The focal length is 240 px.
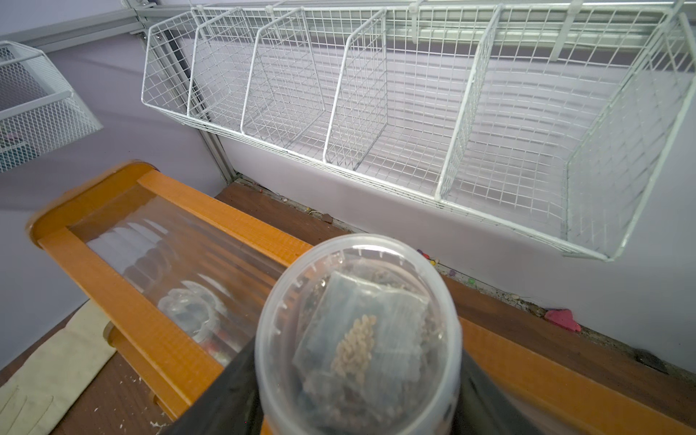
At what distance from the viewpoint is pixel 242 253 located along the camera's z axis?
0.613 ft

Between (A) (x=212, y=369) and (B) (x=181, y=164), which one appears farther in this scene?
(B) (x=181, y=164)

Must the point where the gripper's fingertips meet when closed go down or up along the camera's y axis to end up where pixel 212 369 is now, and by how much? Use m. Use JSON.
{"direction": "down", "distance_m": 0.031}

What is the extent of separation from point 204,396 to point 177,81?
0.708m

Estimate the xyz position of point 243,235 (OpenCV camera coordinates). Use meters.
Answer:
(-0.086, 0.018, 0.196)

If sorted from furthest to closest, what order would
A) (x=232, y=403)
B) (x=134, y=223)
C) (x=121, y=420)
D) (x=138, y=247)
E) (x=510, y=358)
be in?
(x=121, y=420), (x=134, y=223), (x=138, y=247), (x=510, y=358), (x=232, y=403)

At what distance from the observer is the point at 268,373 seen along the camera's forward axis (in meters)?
0.071

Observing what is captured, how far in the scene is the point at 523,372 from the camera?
0.390 ft

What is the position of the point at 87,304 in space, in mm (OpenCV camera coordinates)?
(-522, 174, 484)

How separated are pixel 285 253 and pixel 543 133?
297 millimetres

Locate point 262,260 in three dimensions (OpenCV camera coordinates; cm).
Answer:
(-6.5, 3.4, 18.1)

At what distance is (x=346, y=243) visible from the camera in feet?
0.308

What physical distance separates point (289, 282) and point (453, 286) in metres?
0.444

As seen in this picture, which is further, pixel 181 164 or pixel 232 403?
pixel 181 164

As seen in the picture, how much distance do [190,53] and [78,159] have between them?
30.2 cm

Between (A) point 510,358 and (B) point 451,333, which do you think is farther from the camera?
(A) point 510,358

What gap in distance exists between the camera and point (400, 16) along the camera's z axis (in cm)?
24.5

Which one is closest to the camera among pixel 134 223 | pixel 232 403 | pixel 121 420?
pixel 232 403

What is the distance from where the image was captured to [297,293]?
88mm

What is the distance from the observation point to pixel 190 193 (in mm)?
236

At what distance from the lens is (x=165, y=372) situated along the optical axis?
134mm

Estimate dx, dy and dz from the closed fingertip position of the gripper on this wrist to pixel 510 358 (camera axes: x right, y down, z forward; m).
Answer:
(0.081, 0.019, 0.028)

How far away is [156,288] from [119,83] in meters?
0.553

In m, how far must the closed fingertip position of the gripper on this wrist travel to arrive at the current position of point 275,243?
0.112

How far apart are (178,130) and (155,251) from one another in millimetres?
543

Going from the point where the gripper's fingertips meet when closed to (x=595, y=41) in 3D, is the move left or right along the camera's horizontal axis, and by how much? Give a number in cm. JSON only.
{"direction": "right", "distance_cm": 18.8}

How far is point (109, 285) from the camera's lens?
0.176m
